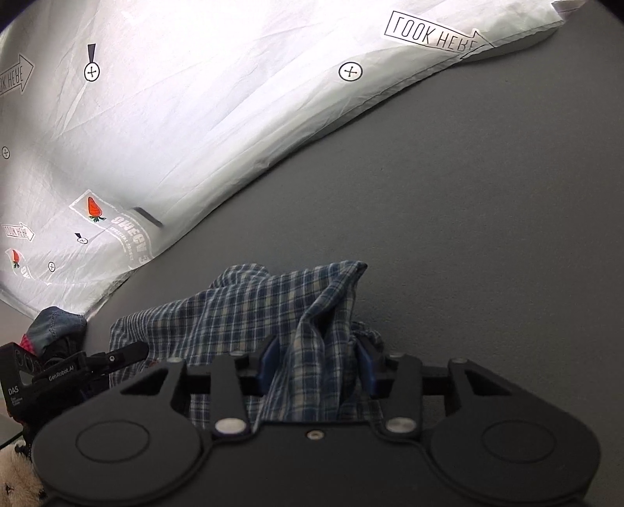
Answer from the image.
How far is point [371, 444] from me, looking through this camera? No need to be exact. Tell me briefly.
Close to 50 millimetres.
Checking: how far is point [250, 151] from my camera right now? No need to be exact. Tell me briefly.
About 370 millimetres from the camera.
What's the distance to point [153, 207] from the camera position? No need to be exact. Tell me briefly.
Around 427 millimetres.
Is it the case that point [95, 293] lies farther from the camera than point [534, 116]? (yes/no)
yes
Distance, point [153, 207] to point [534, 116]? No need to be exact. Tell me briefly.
It comes to 530 millimetres.
